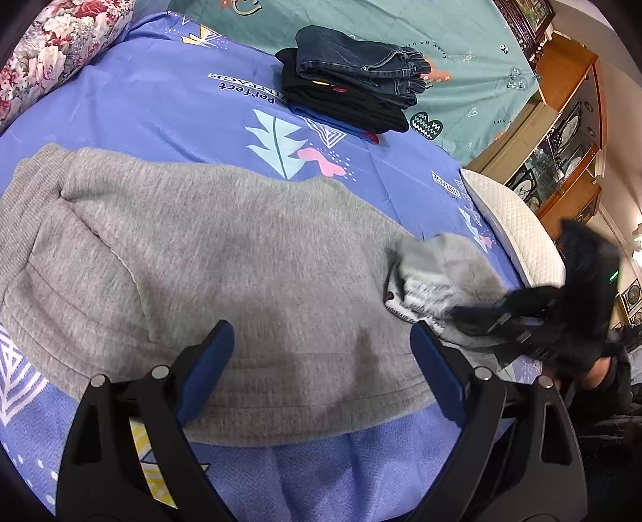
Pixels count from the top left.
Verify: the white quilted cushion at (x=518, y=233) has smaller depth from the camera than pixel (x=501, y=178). yep
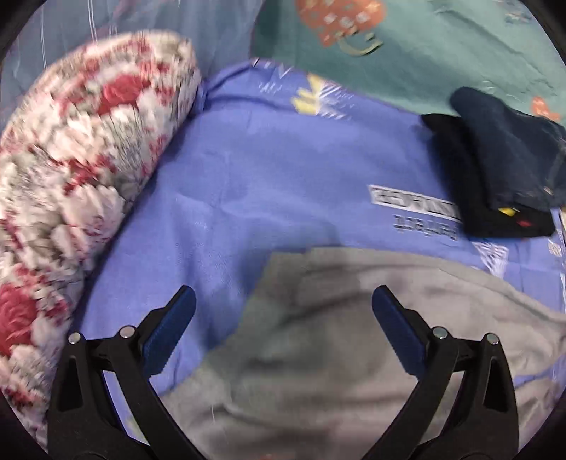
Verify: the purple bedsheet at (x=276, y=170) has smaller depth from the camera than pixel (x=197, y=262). nope
